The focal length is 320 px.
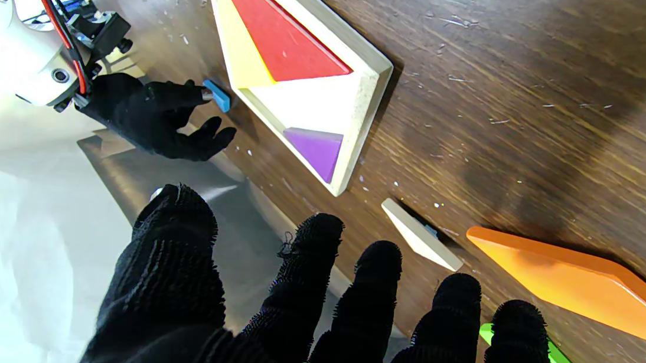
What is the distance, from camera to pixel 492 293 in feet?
0.685

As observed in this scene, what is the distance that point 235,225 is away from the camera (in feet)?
1.948

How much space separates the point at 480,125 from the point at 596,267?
7.4 cm

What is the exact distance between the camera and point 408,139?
7.20 inches

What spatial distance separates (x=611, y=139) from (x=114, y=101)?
0.397 metres

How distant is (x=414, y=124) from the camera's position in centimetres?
17.1

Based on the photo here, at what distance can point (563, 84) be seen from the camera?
10.5cm

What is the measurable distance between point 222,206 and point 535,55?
1.893ft

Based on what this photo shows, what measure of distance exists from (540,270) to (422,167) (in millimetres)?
77

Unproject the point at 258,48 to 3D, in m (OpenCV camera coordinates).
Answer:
(-0.045, -0.095, 0.231)

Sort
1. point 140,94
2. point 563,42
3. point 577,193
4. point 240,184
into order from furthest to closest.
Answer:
point 240,184 > point 140,94 > point 577,193 > point 563,42

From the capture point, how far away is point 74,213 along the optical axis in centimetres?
59.5

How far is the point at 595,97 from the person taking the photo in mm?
99

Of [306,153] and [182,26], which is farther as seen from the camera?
[182,26]

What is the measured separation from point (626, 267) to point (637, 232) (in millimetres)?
20

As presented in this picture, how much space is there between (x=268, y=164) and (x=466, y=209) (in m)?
0.309

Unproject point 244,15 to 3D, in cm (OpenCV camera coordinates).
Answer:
(-5.2, -11.2, 21.8)

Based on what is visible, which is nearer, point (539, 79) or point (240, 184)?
point (539, 79)

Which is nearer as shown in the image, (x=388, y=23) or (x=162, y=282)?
(x=162, y=282)

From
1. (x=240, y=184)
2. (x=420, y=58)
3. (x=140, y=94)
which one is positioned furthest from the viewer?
(x=240, y=184)

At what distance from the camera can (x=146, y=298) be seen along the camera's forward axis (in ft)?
0.212

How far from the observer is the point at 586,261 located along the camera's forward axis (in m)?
0.130

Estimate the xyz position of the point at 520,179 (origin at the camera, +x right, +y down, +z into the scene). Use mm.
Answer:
(87, -1, 139)
